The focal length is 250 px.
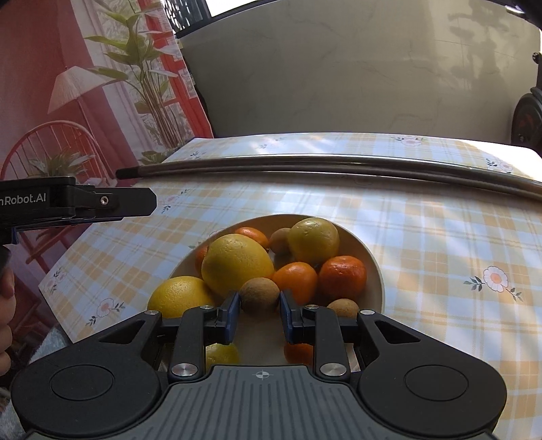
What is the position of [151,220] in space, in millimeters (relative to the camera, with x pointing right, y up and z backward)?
(-174, 26, -384)

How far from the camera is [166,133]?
0.943m

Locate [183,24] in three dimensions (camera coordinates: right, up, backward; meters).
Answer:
(-0.583, 1.613, -1.354)

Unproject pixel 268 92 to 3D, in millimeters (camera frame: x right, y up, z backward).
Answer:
(53, 908, -1409)

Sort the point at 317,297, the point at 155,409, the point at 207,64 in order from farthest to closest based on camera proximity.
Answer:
1. the point at 207,64
2. the point at 317,297
3. the point at 155,409

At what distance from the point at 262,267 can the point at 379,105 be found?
1361 millimetres

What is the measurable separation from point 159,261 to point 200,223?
77 millimetres

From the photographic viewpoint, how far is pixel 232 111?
162.1cm

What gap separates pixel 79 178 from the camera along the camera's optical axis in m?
0.715

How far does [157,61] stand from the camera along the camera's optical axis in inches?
31.23

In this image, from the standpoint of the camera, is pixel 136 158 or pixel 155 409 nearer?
pixel 155 409

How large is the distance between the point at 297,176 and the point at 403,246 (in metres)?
0.193

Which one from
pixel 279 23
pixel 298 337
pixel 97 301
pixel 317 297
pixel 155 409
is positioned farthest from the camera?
pixel 279 23

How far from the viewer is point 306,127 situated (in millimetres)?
1461

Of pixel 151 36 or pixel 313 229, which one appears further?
pixel 151 36

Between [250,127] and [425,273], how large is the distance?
1682 mm

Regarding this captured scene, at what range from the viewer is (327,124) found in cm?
138.0

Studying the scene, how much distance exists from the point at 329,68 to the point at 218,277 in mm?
1398

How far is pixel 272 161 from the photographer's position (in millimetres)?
371

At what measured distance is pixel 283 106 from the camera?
1.433m

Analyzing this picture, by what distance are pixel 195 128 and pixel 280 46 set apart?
747mm

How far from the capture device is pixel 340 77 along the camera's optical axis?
1138mm

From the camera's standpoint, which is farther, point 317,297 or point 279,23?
point 279,23
